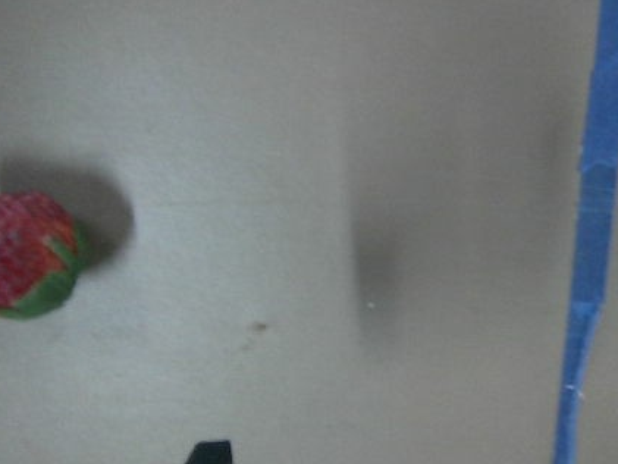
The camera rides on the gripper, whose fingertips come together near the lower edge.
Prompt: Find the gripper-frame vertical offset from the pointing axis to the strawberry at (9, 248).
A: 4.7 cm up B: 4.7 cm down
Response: A: 4.7 cm up

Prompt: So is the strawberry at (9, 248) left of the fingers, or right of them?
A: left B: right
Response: A: left

